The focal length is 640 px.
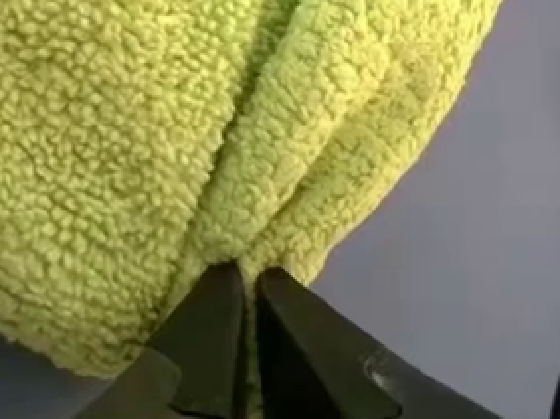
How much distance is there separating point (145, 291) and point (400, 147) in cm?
5.4

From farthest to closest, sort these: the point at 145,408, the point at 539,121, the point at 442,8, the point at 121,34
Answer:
the point at 539,121 → the point at 442,8 → the point at 121,34 → the point at 145,408

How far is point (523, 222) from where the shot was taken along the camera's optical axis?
0.668 feet

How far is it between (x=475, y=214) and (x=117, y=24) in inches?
4.94

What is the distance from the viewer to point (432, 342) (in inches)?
6.96

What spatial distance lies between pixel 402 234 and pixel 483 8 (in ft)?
0.180

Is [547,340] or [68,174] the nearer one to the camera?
[68,174]

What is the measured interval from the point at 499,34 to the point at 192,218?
4.51 inches

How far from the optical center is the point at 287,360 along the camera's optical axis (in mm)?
80

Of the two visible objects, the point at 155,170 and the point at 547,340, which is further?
the point at 547,340

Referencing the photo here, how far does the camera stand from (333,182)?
11.3cm

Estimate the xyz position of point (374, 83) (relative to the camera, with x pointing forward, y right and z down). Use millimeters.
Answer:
(113, 16, -22)

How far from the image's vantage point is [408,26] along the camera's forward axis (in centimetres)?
11.5

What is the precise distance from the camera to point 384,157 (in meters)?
0.118

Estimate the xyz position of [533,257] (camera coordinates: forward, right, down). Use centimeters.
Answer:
(21.4, 7.8, 1.5)

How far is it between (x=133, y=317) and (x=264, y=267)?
24 millimetres

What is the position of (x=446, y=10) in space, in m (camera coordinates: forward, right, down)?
(0.120, 0.030, -0.036)

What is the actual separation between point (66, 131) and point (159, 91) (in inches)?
0.58

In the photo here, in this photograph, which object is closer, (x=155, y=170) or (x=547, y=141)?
(x=155, y=170)

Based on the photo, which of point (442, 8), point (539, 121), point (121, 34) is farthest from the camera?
point (539, 121)

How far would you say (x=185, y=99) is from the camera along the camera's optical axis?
9.4cm

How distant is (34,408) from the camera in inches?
3.80

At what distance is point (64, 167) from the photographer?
8.4 centimetres
